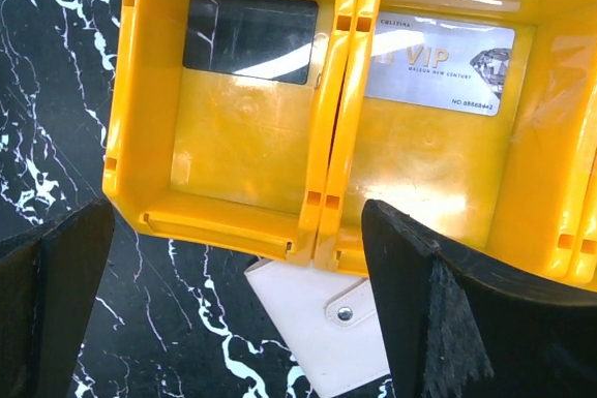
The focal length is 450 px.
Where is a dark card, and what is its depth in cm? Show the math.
Pixel: (250, 35)
Edge pixels: (187, 27), (310, 43)
Span in pixels = √((310 - 187)² + (43 - 27)²) = 124 px
True span ≈ 8.4 cm
Distance = focal length · true span / span in pixels = 450 · 8.4 / 124 = 30.5 cm
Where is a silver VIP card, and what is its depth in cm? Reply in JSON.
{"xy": [438, 61], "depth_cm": 28.1}
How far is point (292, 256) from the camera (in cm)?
27.3
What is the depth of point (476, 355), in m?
0.074
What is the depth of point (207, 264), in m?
0.330
